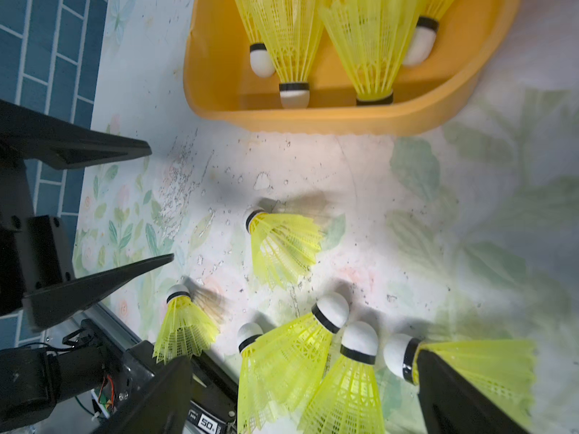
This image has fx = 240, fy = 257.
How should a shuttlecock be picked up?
Grip it gently by its firm rounded base so the flexible skirt isn't crushed.

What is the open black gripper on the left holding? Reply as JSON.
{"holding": null}

The spot at pixel column 262, row 147 — depth? Answer in a sentence.
It's 26.8 centimetres away.

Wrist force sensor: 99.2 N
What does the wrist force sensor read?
The wrist force sensor reads 99.2 N.

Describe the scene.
Several yellow shuttlecocks lie on a pale surface with a leafy pattern, and more sit in an orange bin at the top. Black robot gripper parts are visible at the left and bottom edges, and a blue tiled surface shows in the upper left.

As seen in the photo, which lies farther from the camera: the lone shuttlecock @ column 285, row 244 or the spot at pixel column 8, row 343? Answer in a sentence.
The spot at pixel column 8, row 343 is deeper.

